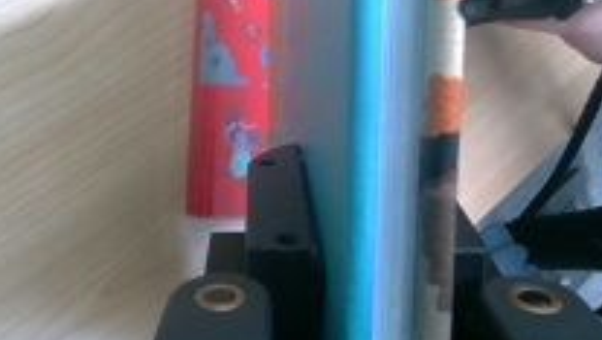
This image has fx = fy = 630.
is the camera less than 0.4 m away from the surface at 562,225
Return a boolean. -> false
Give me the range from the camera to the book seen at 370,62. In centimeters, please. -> 6.7 cm or so.
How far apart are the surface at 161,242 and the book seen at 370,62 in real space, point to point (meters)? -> I get 0.276 m.
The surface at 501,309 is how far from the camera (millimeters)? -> About 74 mm from the camera.
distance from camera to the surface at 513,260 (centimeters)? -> 53.9 cm.
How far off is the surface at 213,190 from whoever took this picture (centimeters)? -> Looks like 33.1 cm.
